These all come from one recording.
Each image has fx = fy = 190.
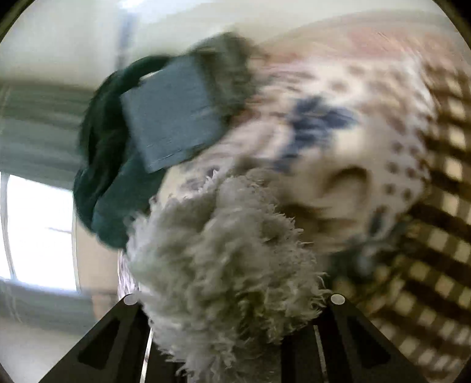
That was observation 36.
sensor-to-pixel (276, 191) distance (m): 0.240
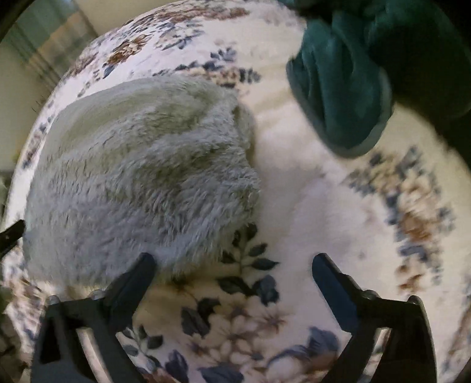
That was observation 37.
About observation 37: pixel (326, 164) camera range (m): 0.184
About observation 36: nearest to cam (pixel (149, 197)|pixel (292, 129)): pixel (292, 129)
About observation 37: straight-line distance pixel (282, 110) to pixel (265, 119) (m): 0.027
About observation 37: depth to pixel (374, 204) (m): 0.163
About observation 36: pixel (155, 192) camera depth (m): 0.638
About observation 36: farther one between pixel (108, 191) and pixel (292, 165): pixel (108, 191)
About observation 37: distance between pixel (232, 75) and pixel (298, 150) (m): 0.162
